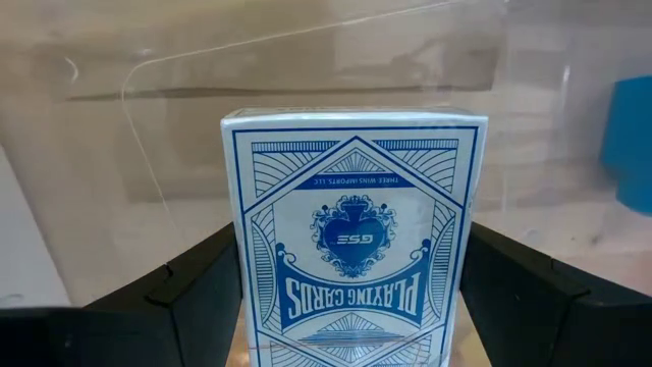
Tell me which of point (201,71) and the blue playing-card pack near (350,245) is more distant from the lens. point (201,71)
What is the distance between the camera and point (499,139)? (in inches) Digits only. 5.8
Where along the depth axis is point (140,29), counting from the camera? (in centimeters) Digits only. 11.8
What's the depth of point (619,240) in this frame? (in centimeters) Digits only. 17.5
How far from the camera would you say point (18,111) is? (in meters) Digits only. 0.125
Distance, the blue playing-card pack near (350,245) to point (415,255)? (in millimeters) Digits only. 18
